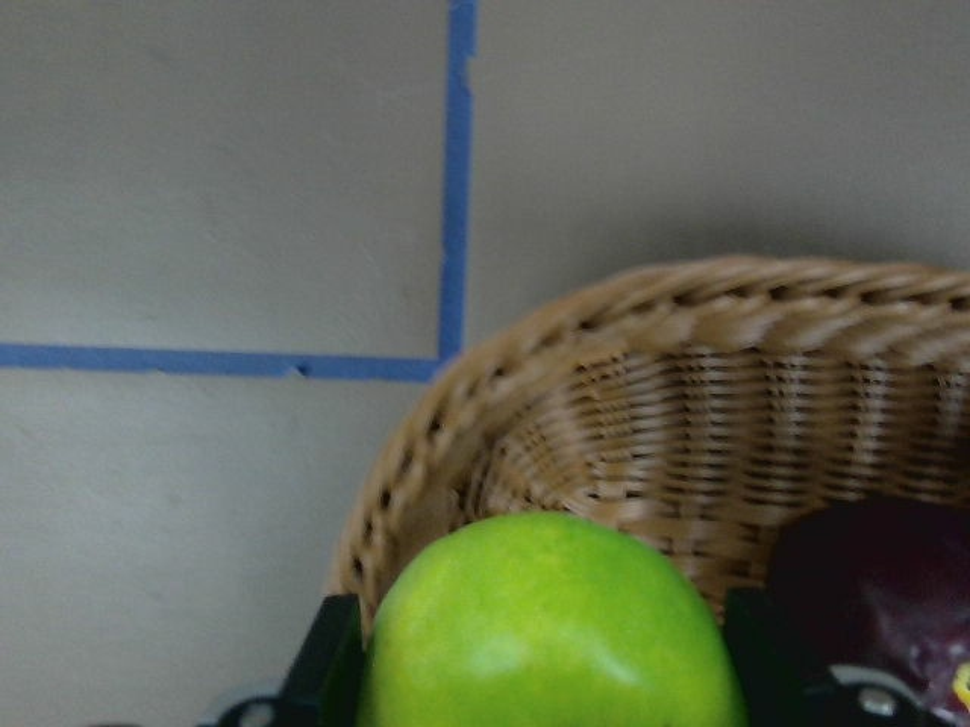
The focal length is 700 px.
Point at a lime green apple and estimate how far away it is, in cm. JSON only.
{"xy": [537, 620], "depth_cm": 15.0}
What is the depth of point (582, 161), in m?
0.261
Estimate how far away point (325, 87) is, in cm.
25.5
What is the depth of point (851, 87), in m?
0.257
